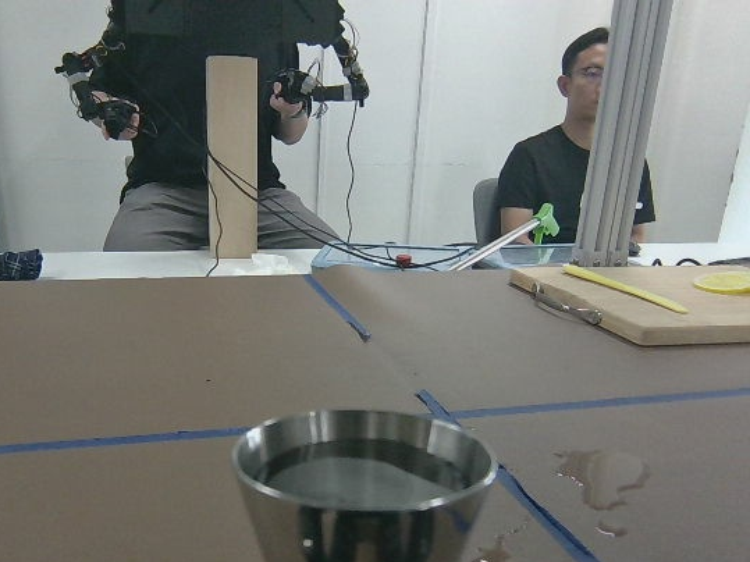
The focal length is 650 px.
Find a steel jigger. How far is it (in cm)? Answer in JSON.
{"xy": [363, 529], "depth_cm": 14.4}
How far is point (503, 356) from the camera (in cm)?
52.8
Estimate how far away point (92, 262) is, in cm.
129.6
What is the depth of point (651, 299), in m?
0.636
